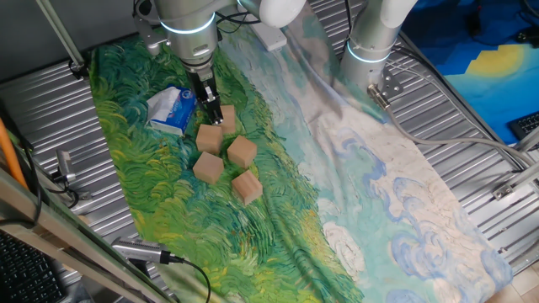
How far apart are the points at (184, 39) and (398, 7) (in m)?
0.52
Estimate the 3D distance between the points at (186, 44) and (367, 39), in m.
0.52
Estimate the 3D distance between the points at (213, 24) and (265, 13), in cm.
13.4
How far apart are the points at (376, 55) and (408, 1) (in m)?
0.18
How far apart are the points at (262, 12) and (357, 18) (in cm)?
47.0
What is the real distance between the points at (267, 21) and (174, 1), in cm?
15.2
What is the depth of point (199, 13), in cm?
65.4
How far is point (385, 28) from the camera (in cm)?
97.0
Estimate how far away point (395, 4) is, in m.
0.89
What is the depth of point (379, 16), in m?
0.94
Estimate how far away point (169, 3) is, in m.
0.63
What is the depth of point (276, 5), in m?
0.61
